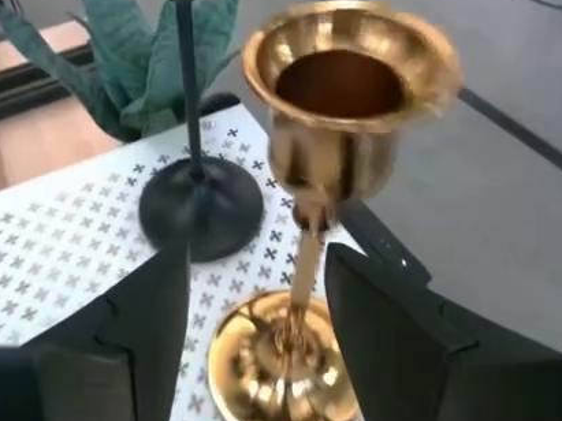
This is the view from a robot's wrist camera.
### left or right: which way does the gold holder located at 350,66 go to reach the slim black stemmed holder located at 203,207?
left

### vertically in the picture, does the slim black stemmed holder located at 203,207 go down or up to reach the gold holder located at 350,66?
up

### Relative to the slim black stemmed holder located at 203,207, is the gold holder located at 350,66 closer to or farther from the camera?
closer

